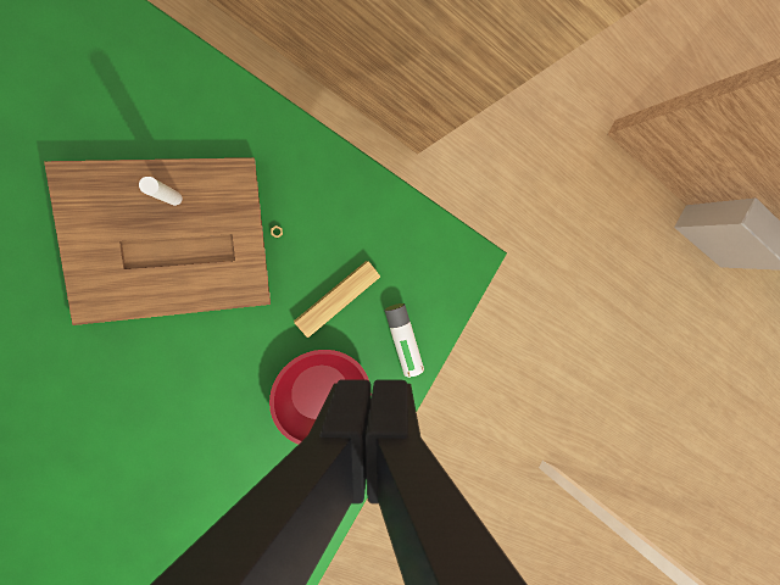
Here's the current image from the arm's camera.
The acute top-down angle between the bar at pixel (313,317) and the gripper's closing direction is 38°.
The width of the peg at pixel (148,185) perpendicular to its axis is 1.1 cm.
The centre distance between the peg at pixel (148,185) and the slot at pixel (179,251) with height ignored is 4.3 cm.
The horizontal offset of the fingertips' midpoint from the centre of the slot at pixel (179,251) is 11.6 cm.
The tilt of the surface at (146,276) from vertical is 90°.
